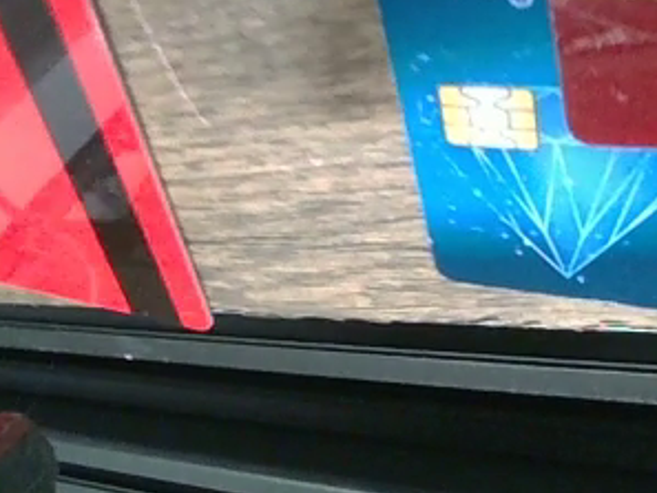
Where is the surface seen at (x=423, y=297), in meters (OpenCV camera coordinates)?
(0.014, 0.007, 0.123)

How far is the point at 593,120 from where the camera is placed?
0.090 meters

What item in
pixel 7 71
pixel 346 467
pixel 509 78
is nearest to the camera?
pixel 509 78

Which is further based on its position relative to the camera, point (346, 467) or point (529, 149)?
point (346, 467)

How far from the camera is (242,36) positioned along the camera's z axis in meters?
0.103

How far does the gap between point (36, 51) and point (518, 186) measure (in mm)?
68

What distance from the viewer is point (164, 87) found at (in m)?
0.114

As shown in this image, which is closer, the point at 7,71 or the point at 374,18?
the point at 374,18

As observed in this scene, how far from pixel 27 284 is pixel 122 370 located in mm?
36

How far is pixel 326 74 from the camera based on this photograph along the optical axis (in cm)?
10.1

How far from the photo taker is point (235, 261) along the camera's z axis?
0.444 ft

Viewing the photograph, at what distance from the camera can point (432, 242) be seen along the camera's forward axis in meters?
0.114

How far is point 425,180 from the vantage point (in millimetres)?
107

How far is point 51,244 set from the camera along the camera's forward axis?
15.4 centimetres

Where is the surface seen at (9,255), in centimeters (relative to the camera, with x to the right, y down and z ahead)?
(-5.9, 0.1, 16.2)

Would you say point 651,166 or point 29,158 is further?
point 29,158

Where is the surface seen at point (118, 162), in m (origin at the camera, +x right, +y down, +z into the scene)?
(-0.031, -0.013, 0.130)

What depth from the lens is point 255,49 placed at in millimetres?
103

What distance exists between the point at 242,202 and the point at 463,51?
0.149 feet

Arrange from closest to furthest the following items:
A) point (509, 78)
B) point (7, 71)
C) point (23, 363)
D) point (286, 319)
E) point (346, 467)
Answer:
point (509, 78)
point (7, 71)
point (286, 319)
point (346, 467)
point (23, 363)

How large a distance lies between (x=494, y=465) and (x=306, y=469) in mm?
38

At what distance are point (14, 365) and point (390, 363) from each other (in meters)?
0.108
